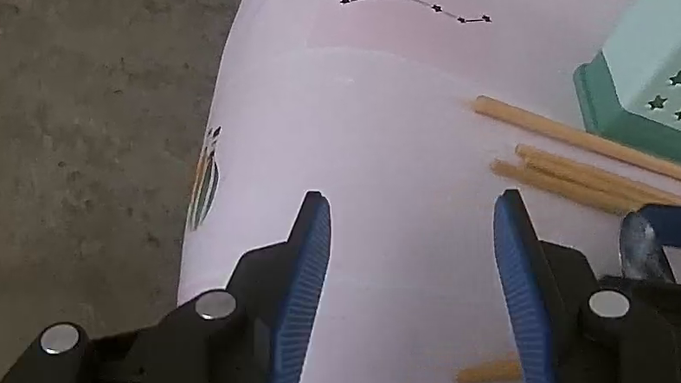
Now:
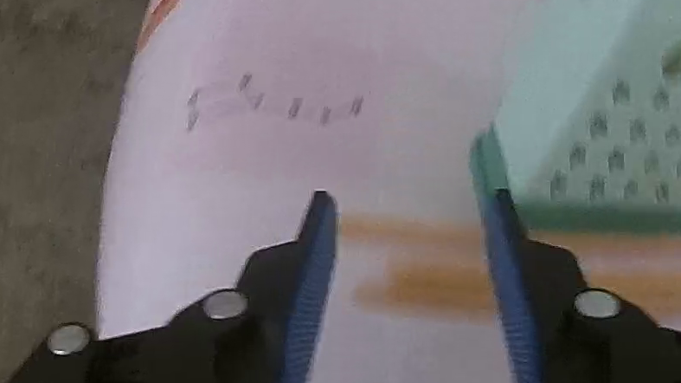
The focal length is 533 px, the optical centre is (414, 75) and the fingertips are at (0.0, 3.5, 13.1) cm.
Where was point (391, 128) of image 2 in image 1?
[511, 44]
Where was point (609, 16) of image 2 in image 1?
out of view
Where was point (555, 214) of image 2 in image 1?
[649, 132]
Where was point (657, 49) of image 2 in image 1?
out of view
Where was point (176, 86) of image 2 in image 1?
out of view
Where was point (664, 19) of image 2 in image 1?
out of view
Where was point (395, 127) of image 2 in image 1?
[514, 45]
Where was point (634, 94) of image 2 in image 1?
out of view
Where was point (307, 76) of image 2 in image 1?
out of view
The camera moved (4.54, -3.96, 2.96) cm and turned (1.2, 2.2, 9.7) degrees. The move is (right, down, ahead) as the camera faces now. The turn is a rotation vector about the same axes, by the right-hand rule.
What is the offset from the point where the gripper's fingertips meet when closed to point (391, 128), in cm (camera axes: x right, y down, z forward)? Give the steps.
Match in image 1: (511, 44)
Lens distortion: small
Without the rotation = (511, 44) rotated by (-1.2, -2.2, -9.7) degrees = (484, 41)
Disparity in x = 484 − 391 = 93 px
Pixels from centre = 484 − 414 = 70 px
Depth = (focal length × move right − pixels from centre × move ahead) ÷ disparity = (533 × 4.54 − 70 × 2.96) ÷ 93 = (2419.82 − 207.2) ÷ 93 = 2212.62 ÷ 93 = 23.8 cm
Right of the camera = (x − centre x) × depth ÷ focal length = (391 − 414) × 23.8 ÷ 533 = -1.0 cm
Down from the camera = (y − centre y) × depth ÷ focal length = (128 − 75) × 23.8 ÷ 533 = 2.4 cm
From the fingertips = (right, down, depth) − fingertips = (-1.0, 2.4, 23.8) − (0.0, 3.5, 13.1) = (-1.0, -1.1, 10.7) cm
Between the fingers? no
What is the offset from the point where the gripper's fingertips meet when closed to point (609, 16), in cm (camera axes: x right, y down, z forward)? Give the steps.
Match in image 1: out of view, so can't triangulate
Depth ≈ 15.1 cm
Right of the camera ≈ 5.8 cm
Down from the camera ≈ -1.8 cm
From the fingertips = (right, down, depth) − fingertips = (5.8, -1.8, 15.1) − (0.0, 3.5, 13.1) = (5.8, -5.3, 2.0) cm
Between the fingers? no
